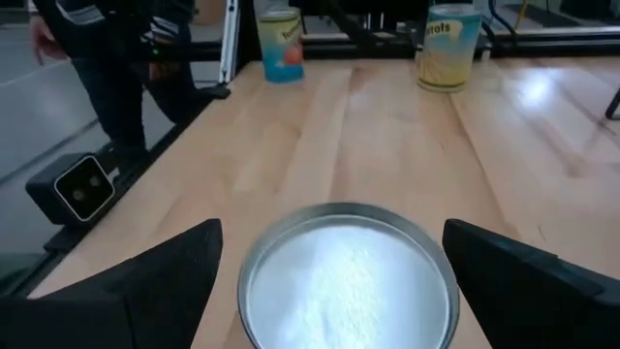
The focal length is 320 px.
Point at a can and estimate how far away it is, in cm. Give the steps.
Position in the image: (455, 18)
Edges: (424, 42), (473, 51)
Size in the image = √((473 − 424)² + (51 − 42)²) = 50 px
Actual size ≈ 6.3 cm
Depth = focal length × actual size ÷ size in the image = 320 × 6.3 ÷ 50 = 40.3 cm
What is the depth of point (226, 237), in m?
0.245
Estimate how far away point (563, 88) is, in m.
0.417
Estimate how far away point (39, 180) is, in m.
0.230
